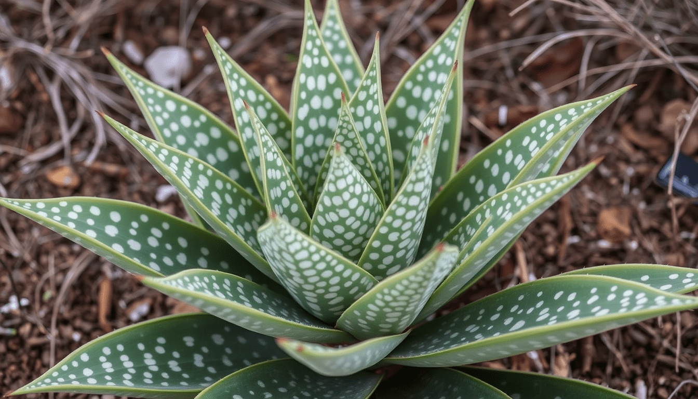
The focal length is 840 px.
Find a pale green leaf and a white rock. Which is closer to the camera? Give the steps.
Pale green leaf: at (244, 305), depth: about 38.0 cm
White rock: at (168, 65), depth: about 65.9 cm
Comparison: 38.0 < 65.9
Closer: pale green leaf
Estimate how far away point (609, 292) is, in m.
0.366
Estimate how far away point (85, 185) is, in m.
0.608
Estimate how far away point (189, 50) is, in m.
0.671
